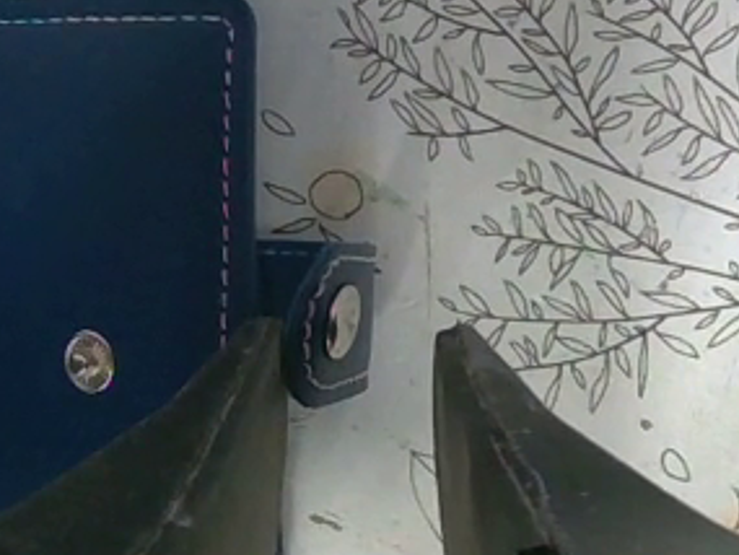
[request] For the surface at x=195, y=16 and the surface at x=395, y=97, which is farther from the camera?
A) the surface at x=195, y=16
B) the surface at x=395, y=97
[reply] B
[request] What's the camera depth reading for the surface at x=263, y=486?
A) 12.6 centimeters
B) 3.4 centimeters
C) 24.2 centimeters
D) 6.6 centimeters
[reply] A
[request] Camera-to-surface at x=193, y=320 range?
A) 25.9 centimeters
B) 15.8 centimeters
C) 42.2 centimeters
D) 69.0 centimeters
[reply] B
[request] how far away is the surface at x=735, y=71 from the camera in this shot
A) 8.8 centimeters
B) 16.9 centimeters
C) 4.6 centimeters
[reply] B
[request] I want to know how far the surface at x=247, y=338 is from the surface at x=193, y=320. (Unit: centimetres)
[reply] 2.4 centimeters
[request] What's the camera depth reading for the surface at x=247, y=338?
A) 52.2 centimeters
B) 26.7 centimeters
C) 13.7 centimeters
D) 101.9 centimeters
[reply] C
